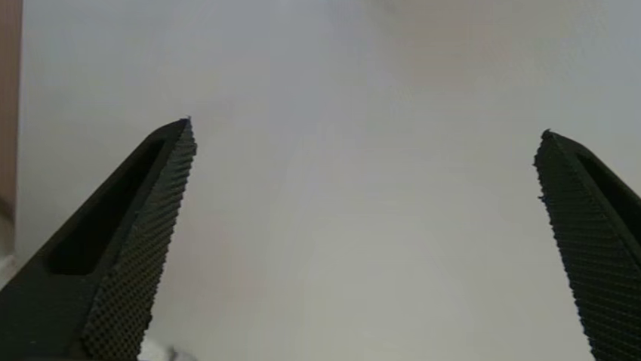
The camera is separated from the surface at column 367, row 303 by 468mm.
The scene depth at the surface at column 254, row 62 is 296mm.
The real-world distance between the surface at column 254, row 141 and the surface at column 22, row 238 is approximately 581mm.
Relative to the camera, the surface at column 266, row 158 sits at a depth of 363mm.
The scene depth at the surface at column 254, row 141 is 354mm.
In this photo, of the surface at column 411, row 38 and the surface at column 77, row 196, the one closer to the camera is the surface at column 411, row 38.
In camera coordinates, the surface at column 22, row 238 has a depth of 748mm.
The surface at column 77, row 196 and the surface at column 266, row 158 sit about 300mm from each other.
